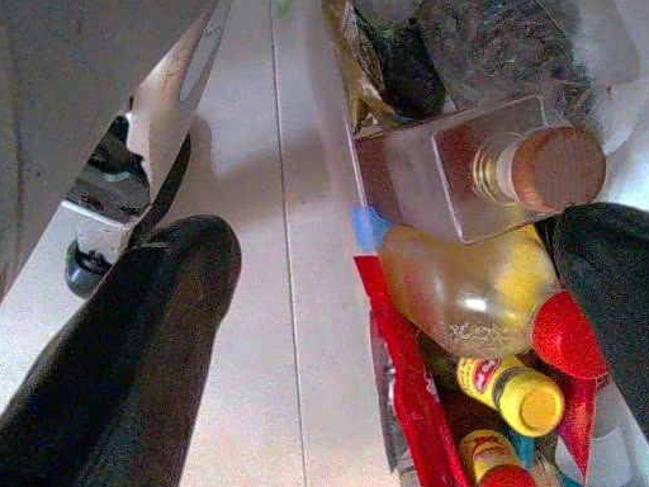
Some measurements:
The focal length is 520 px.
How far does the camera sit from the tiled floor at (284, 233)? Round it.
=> Looks like 63 centimetres.
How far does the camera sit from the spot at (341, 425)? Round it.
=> Looks like 65 centimetres.
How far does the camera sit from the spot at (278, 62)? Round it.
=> Looks like 62 centimetres.
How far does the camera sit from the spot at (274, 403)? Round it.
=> Looks like 63 centimetres.
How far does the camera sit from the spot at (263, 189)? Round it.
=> Looks like 63 centimetres.
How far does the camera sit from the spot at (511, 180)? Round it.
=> Looks like 15 centimetres.
